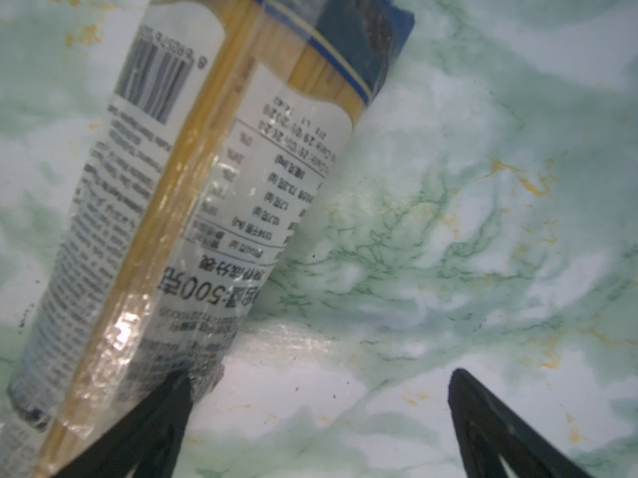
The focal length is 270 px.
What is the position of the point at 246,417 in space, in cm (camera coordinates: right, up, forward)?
(-3.4, -7.8, 12.7)

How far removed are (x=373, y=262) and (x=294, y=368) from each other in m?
0.058

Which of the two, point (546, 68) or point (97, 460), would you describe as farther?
point (546, 68)

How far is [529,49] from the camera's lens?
10.2cm

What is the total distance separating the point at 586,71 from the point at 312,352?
156mm

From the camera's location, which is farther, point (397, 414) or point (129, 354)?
point (397, 414)

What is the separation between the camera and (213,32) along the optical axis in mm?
68

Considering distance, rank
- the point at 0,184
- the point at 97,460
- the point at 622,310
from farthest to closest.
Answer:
the point at 622,310 > the point at 0,184 > the point at 97,460

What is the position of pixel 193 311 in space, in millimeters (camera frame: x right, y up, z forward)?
(-37, -20, 79)

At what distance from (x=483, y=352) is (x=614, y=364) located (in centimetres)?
6.7

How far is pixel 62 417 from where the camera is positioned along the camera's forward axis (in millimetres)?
83

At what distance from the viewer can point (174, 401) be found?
0.085 metres

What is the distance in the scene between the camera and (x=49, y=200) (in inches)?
4.12

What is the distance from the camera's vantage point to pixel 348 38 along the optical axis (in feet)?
0.229

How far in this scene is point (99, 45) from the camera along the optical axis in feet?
0.312

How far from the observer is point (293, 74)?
0.228 ft

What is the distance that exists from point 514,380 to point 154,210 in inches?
6.50

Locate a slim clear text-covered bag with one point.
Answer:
(171, 215)
